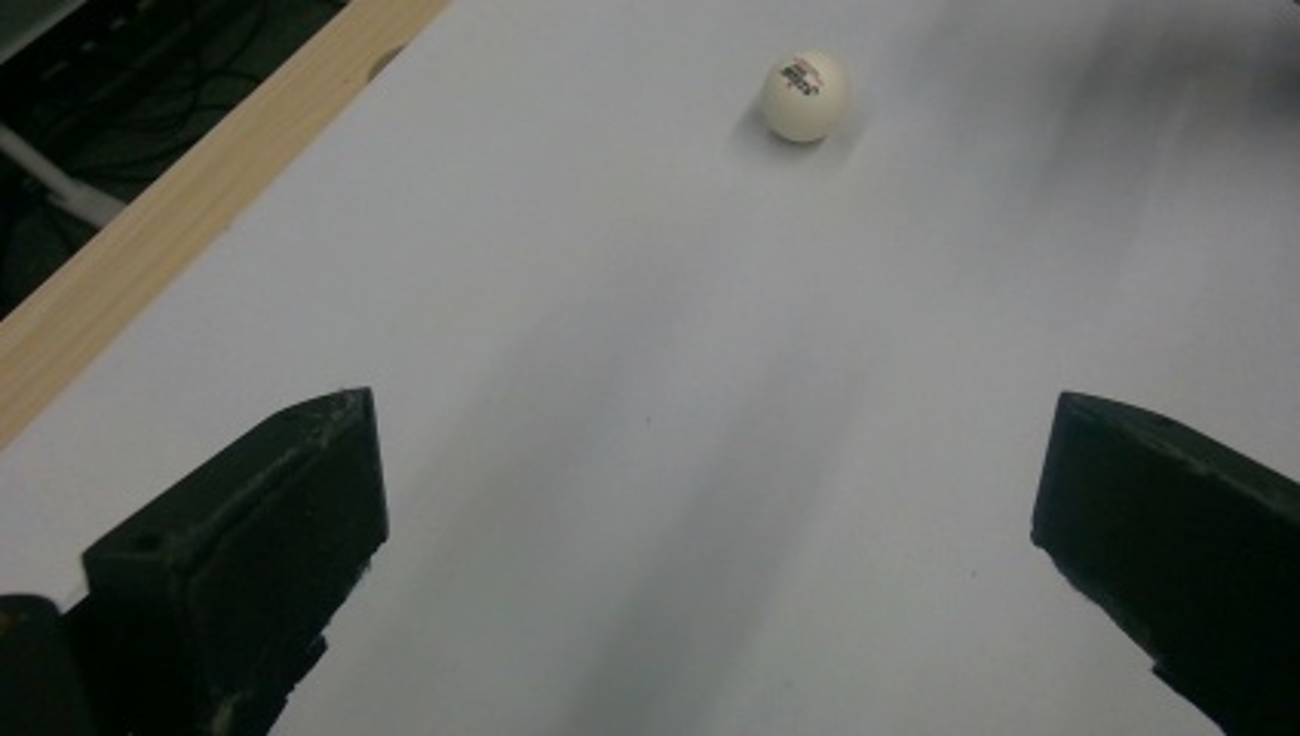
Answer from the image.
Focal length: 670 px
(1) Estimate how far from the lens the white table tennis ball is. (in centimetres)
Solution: 28.9
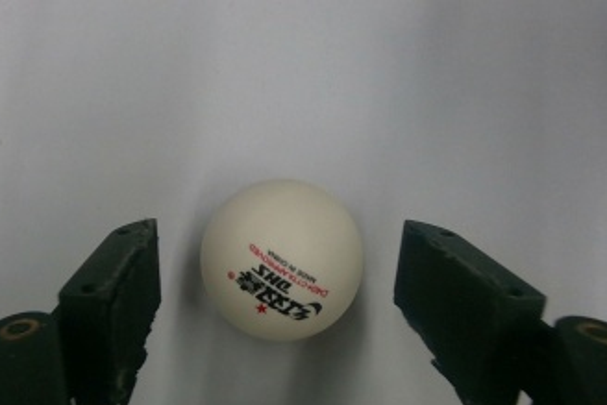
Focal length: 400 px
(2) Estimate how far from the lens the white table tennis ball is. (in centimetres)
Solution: 7.6
